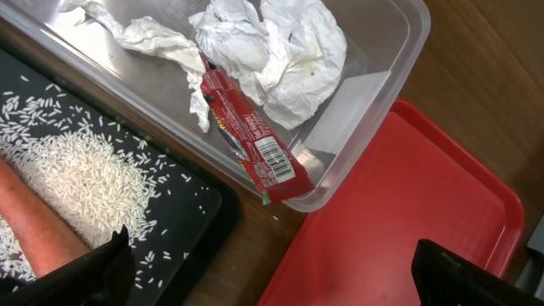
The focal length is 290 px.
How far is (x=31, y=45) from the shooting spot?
0.233 metres

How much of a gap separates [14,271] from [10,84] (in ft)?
0.492

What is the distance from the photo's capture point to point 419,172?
35.7 cm

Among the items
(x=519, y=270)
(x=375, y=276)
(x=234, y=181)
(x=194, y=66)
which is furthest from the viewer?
(x=519, y=270)

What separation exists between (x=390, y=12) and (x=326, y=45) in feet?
0.181

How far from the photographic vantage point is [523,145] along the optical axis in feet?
1.360

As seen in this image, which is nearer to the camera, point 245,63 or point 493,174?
point 245,63

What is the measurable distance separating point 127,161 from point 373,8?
0.246 meters

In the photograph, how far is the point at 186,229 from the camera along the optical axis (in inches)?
10.85

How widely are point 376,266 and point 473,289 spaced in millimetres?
305

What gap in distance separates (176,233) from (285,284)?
0.416ft

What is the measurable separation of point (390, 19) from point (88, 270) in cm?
25.4

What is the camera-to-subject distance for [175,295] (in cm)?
27.5

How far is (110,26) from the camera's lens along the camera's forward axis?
0.236 m

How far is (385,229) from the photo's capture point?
345 millimetres

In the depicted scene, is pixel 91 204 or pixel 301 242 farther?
pixel 301 242

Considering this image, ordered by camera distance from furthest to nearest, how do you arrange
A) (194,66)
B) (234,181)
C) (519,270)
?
(519,270)
(234,181)
(194,66)

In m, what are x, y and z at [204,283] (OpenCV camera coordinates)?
(-0.065, 0.127, 0.285)

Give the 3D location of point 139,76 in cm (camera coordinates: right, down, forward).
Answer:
(-11.7, -6.8, 25.5)

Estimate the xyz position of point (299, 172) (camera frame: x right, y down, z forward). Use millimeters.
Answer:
(19, 13, 202)

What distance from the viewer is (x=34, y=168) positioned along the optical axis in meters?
0.236

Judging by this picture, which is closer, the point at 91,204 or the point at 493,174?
the point at 91,204

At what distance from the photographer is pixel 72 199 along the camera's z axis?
0.802ft
